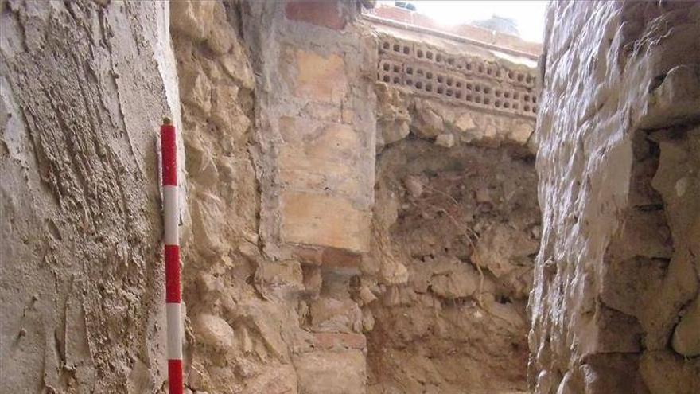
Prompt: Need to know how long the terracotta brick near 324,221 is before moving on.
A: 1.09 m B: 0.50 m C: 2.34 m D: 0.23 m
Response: D

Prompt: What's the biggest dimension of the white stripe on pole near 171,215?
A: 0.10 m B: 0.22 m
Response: A

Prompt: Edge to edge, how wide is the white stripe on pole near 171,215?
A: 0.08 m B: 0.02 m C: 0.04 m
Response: B

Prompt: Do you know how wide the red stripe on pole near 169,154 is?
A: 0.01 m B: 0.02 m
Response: B

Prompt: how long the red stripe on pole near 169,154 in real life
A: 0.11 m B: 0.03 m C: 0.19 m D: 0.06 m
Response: A

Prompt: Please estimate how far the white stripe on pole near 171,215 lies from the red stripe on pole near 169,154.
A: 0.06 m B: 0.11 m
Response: B

